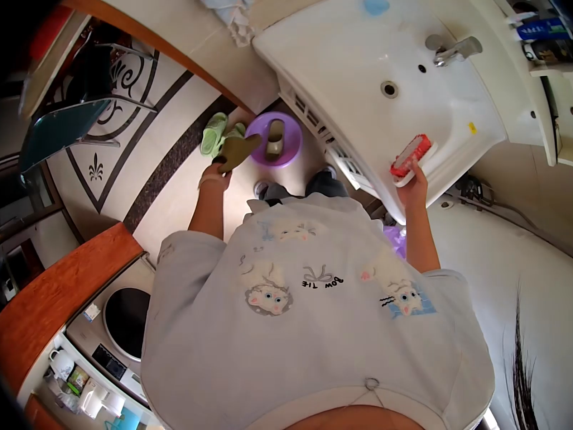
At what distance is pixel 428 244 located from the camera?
0.377 metres

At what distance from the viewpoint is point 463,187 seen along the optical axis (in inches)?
25.22

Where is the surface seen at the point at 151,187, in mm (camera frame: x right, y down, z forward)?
(-974, -209, 1348)

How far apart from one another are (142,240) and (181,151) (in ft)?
2.583

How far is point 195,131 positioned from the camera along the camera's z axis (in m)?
1.220

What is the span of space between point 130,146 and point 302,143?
123.7 cm

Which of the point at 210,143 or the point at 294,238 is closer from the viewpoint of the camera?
the point at 294,238

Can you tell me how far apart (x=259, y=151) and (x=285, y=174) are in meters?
0.198

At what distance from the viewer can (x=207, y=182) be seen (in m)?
0.475

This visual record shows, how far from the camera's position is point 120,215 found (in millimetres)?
1389

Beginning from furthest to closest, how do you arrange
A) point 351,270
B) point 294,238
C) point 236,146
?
point 236,146
point 294,238
point 351,270

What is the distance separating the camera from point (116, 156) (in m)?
1.264

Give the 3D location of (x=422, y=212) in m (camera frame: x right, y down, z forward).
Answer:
(0.289, -0.008, 0.406)

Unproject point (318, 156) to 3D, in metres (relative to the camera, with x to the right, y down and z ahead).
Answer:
(0.178, -0.340, 1.234)

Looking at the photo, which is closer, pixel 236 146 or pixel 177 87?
pixel 236 146

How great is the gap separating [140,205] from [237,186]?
2.621 ft

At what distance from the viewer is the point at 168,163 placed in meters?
1.294

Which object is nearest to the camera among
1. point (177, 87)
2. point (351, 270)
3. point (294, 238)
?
point (351, 270)

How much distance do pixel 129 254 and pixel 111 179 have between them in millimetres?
613

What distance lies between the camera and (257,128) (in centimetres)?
110.8

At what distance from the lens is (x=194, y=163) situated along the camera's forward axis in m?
1.278

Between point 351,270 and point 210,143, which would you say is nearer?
point 351,270

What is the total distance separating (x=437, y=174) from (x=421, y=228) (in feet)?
0.658
